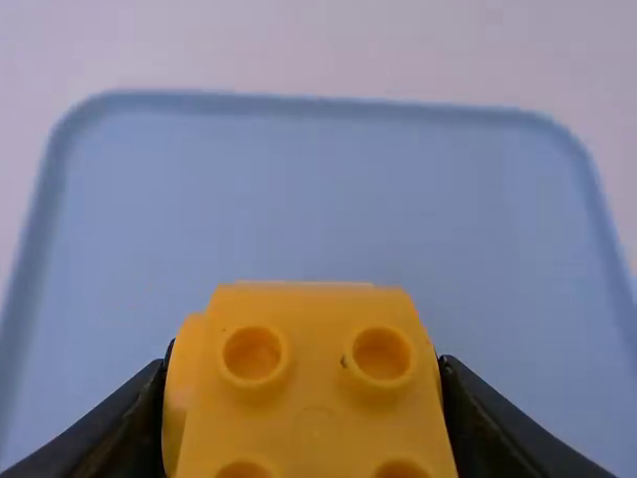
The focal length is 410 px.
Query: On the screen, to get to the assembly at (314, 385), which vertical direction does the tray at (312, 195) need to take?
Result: down
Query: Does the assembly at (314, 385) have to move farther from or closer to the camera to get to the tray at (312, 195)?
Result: farther
